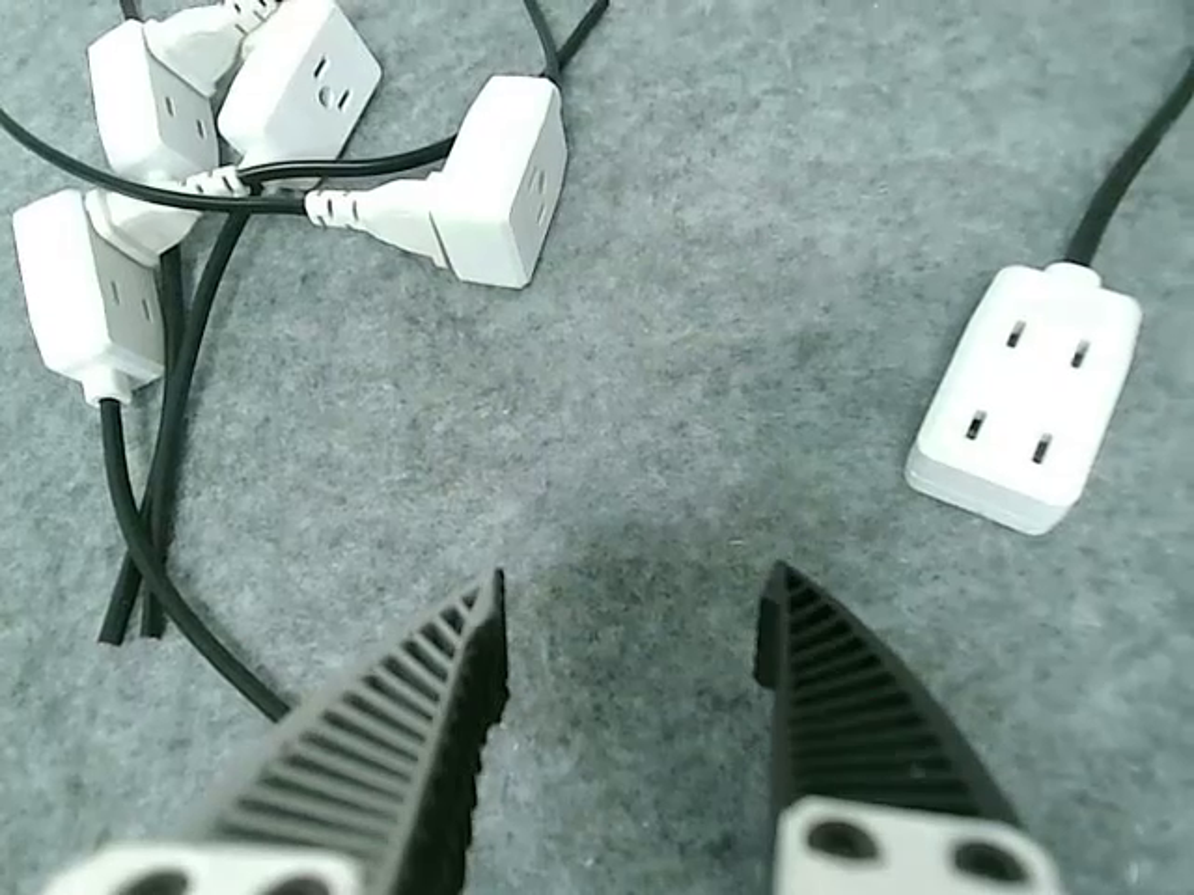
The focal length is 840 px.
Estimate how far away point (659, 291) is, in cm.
21.2
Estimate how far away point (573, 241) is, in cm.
22.5
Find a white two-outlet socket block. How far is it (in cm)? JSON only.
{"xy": [1027, 396], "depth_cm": 16.1}
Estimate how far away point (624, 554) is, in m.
0.186
